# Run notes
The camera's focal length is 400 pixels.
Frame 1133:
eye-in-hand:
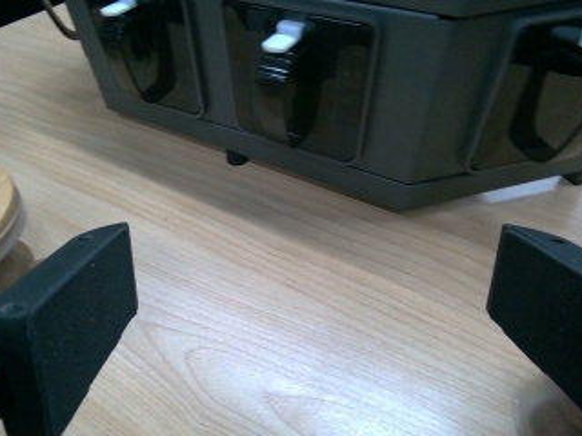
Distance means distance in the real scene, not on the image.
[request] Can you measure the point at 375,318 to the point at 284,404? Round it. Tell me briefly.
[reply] Somewhere around 5 cm.
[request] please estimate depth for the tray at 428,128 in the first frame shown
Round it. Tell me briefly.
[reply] Around 16 cm.
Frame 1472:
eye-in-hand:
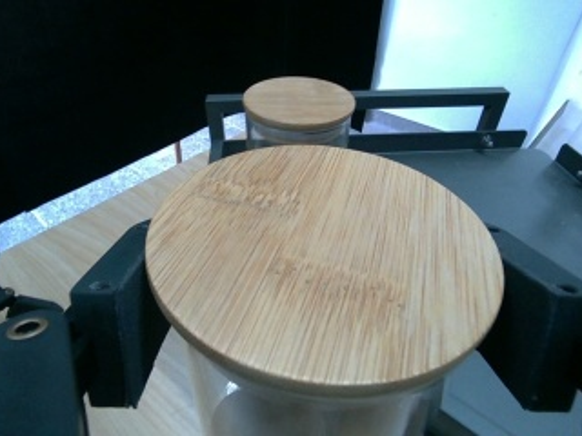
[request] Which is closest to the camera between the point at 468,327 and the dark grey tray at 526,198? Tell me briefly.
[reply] The point at 468,327.
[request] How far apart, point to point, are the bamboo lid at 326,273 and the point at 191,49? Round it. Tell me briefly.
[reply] Around 131 cm.
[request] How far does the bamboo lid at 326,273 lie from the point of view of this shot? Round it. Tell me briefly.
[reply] Maybe 7 cm.
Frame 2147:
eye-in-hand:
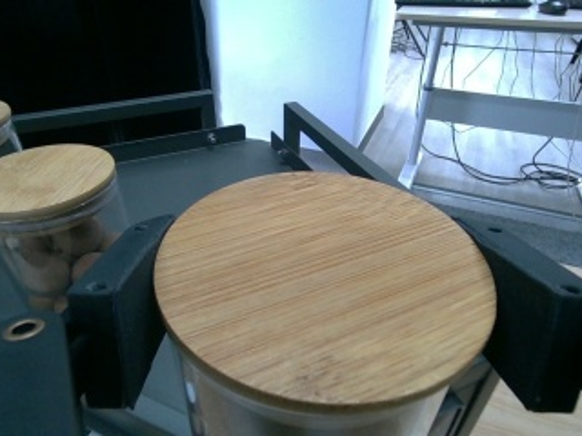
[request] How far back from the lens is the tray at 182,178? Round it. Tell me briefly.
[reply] Approximately 31 cm.
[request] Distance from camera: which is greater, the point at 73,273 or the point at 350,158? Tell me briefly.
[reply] The point at 350,158 is deeper.
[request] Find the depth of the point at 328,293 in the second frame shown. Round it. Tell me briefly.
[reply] Around 6 cm.
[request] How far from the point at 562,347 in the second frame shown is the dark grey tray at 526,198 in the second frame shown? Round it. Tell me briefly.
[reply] The distance is about 24 cm.
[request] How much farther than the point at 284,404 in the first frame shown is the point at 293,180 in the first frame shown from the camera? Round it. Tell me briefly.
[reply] Roughly 8 cm farther from the camera.
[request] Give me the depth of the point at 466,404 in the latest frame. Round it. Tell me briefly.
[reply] It's about 16 cm away.
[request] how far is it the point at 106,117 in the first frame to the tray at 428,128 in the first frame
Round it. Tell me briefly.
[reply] Roughly 22 cm in a straight line.
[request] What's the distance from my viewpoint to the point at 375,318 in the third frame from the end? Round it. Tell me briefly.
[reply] It's about 16 cm away.
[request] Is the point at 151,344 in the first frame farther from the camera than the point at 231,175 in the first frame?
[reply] No
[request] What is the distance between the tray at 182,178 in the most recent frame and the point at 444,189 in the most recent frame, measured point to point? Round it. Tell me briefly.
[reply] Approximately 167 cm.
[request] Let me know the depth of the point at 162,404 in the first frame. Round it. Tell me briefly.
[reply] About 14 cm.
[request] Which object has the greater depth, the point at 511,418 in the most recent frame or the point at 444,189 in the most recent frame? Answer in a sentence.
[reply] I'd go with the point at 444,189 in the most recent frame.
